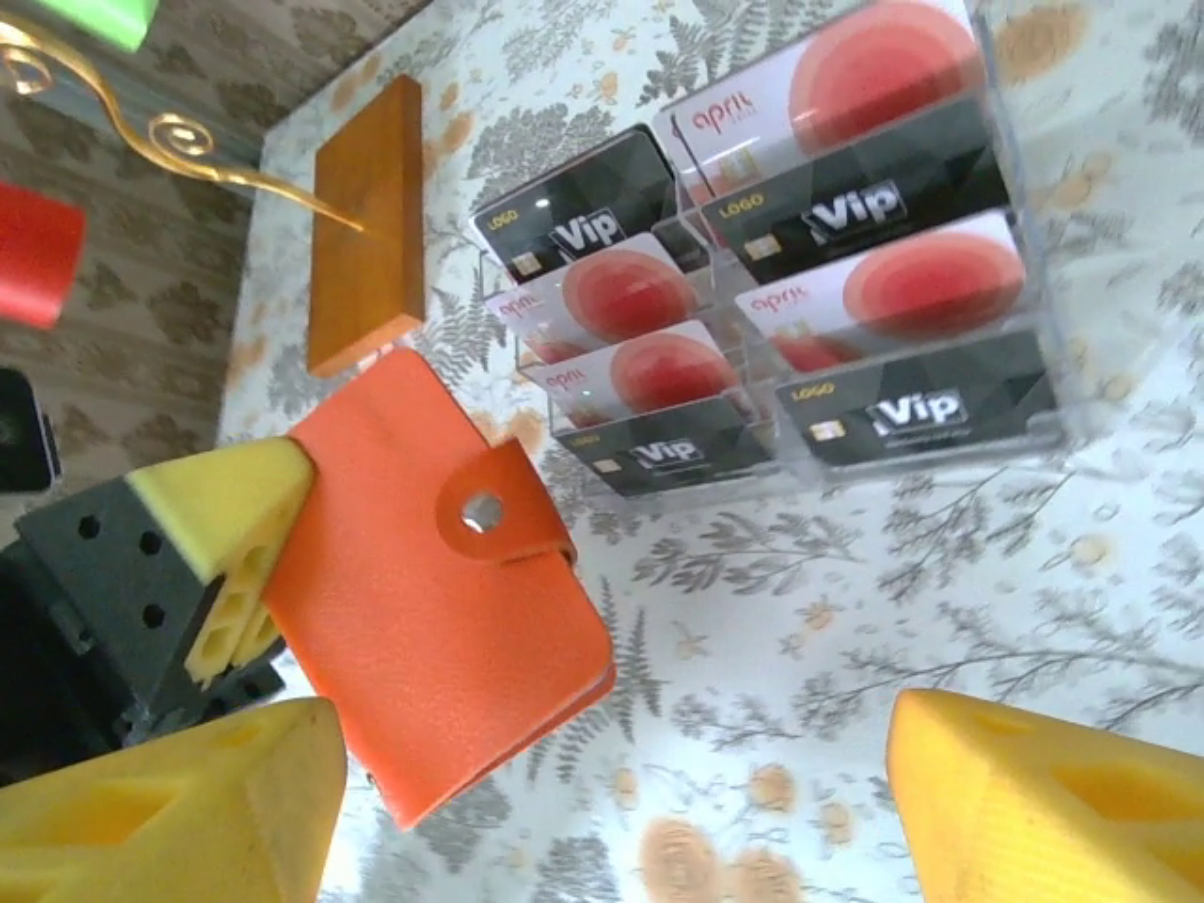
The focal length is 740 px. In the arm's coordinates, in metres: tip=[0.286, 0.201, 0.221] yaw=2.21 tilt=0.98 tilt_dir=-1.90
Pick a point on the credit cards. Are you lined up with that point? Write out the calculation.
Credit cards: at (855, 283)
Going straight down, the gripper lands at: (1009, 696)
Offset right in the image ≈ -0.009 m
Offset up in the image ≈ 0.129 m
Image right, in the arm's axes = (cos(yaw), sin(yaw)) = (cos(2.21), sin(2.21)) = (-0.597, 0.803)
Image up, in the arm's axes = (-sin(yaw), cos(yaw)) = (-0.803, -0.597)
Move = offset right × image right + offset up × image up = -0.009 × (-0.597, 0.803) + 0.129 × (-0.803, -0.597) = (-0.098, -0.084) m
Target = tip + move = (0.286, 0.201) + (-0.098, -0.084) = (0.188, 0.117) m
Length of the move = √((-0.098)² + (-0.084)²) = 0.129 m
Lined up (within 0.02 m)? 0.129 ≥ 0.02, so no
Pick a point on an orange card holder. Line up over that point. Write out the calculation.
Orange card holder: at (441, 593)
Going straight down, the gripper lands at: (1009, 696)
Offset right in the image ≈ -0.083 m
Offset up in the image ≈ 0.027 m
Image right, in the arm's axes = (cos(yaw), sin(yaw)) = (cos(2.21), sin(2.21)) = (-0.597, 0.803)
Image up, in the arm's axes = (-sin(yaw), cos(yaw)) = (-0.803, -0.597)
Move = offset right × image right + offset up × image up = -0.083 × (-0.597, 0.803) + 0.027 × (-0.803, -0.597) = (0.028, -0.083) m
Target = tip + move = (0.286, 0.201) + (0.028, -0.083) = (0.314, 0.118) m
Length of the move = √(0.028² + (-0.083)²) = 0.088 m
Lined up already (within 0.02 m)? 0.088 ≥ 0.02, so no
